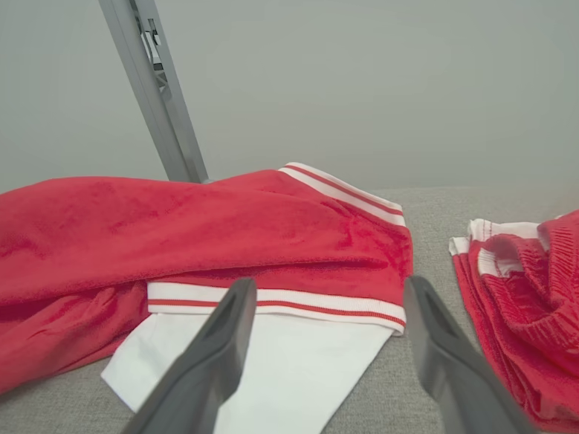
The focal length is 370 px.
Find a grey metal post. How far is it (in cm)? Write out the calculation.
Location: (135, 34)
Endpoints: (127, 76), (171, 60)
Size in the image = sqrt((171 - 127)^2 + (76 - 60)^2) = 47 px
Physical size: about 7.5 cm
Distance from the camera = focal length * physical size / size in the image = 370 * 7.5 / 47 = 59.0 cm
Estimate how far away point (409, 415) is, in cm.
17.8
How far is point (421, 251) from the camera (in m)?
0.282
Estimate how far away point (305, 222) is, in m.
0.253
